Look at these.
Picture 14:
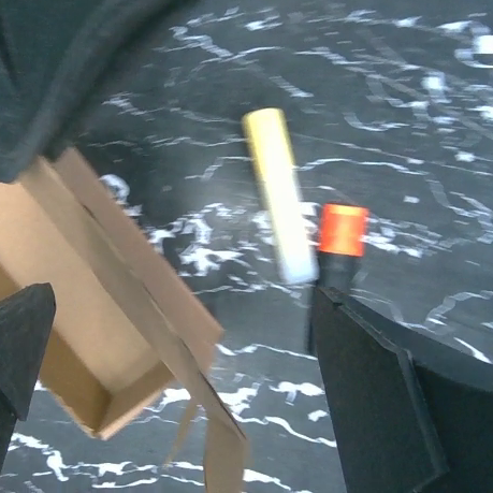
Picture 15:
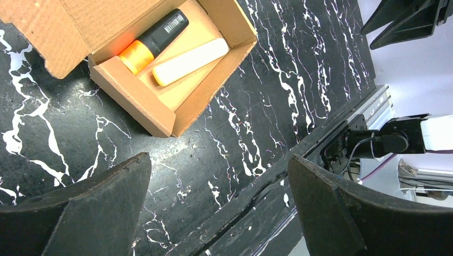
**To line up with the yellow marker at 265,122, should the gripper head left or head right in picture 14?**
Right.

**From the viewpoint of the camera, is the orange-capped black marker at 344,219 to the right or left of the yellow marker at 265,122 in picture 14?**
Right.

